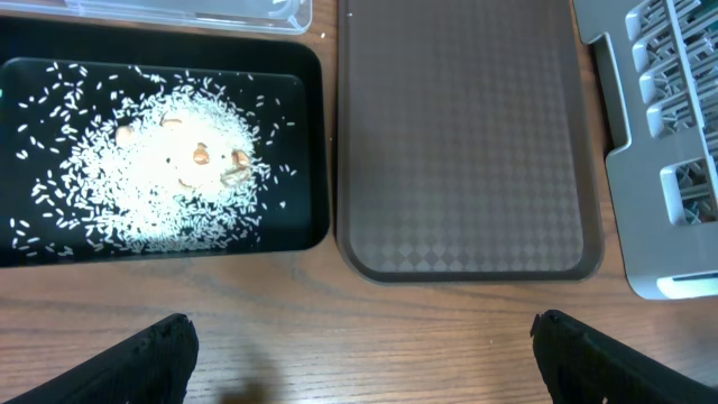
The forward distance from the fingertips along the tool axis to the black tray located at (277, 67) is 29.8 cm.
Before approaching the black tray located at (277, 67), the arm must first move 8.0 cm left and 3.5 cm up.
